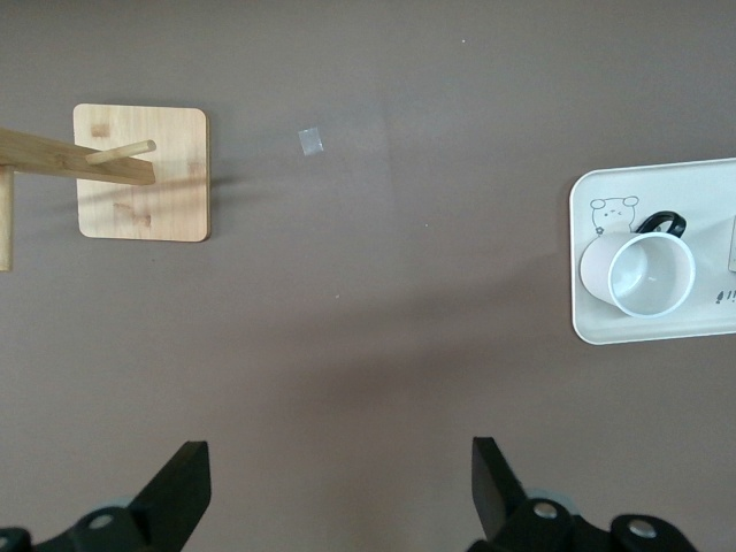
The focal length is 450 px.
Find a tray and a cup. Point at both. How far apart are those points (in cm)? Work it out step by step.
Tray: pixel (612, 200), depth ≈ 55.0 cm
Cup: pixel (639, 273), depth ≈ 56.4 cm
Gap across the image ≈ 10.0 cm
Depth gap = 56.4 - 55.0 = 1.4 cm
Total distance = √(gap across the image² + depth gap²) = √(10.0² + 1.4²) = 10.1 cm
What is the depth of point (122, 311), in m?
0.58
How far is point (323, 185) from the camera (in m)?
0.55
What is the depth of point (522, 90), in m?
0.53
